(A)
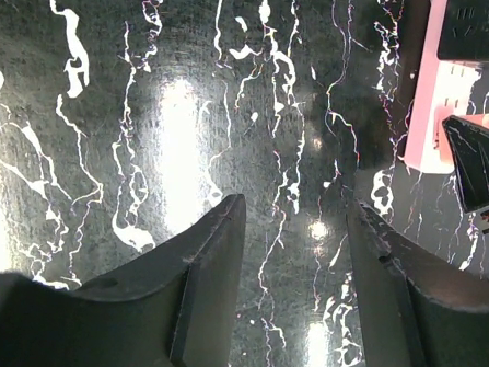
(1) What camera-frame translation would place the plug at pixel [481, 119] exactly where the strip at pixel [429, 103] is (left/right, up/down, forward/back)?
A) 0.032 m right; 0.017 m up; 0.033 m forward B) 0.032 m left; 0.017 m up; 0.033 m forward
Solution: B
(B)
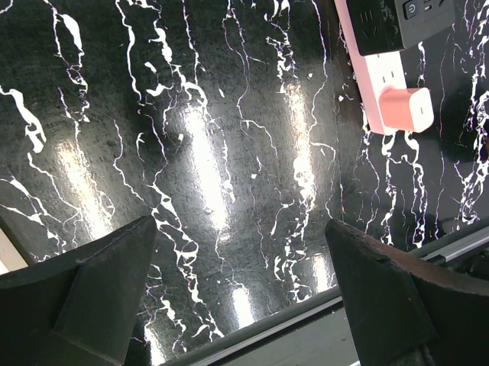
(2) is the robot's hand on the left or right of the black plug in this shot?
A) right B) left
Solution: B
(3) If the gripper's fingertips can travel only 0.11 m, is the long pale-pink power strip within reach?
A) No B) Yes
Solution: A
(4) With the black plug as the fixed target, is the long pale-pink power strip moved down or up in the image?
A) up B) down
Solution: A
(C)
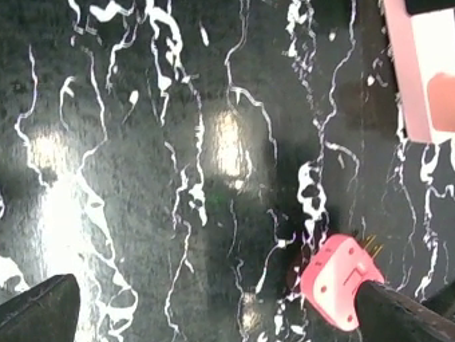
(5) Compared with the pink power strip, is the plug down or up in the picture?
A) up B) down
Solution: B
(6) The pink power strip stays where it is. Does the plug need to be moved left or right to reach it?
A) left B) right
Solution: B
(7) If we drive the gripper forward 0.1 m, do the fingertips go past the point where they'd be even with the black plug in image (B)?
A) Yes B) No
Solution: B
